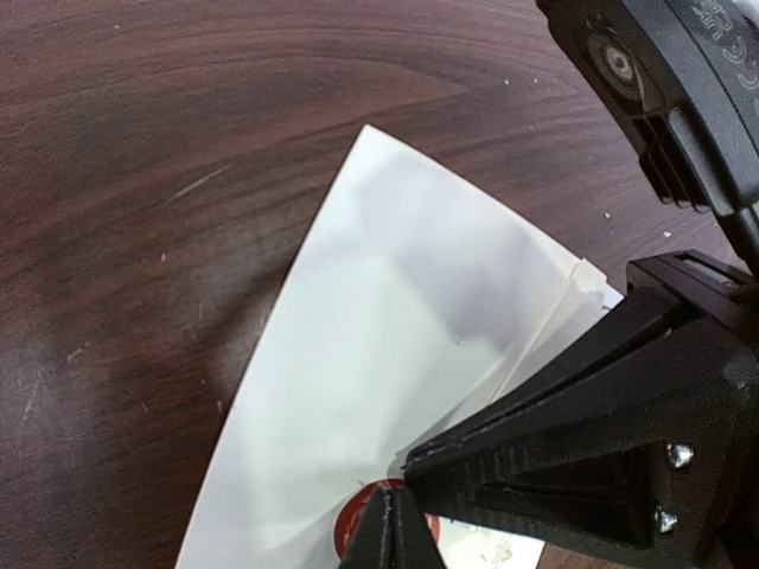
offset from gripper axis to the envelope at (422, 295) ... right by 8 mm / up by 39 mm
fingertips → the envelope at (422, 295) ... 58 mm
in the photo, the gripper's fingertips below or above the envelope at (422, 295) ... below
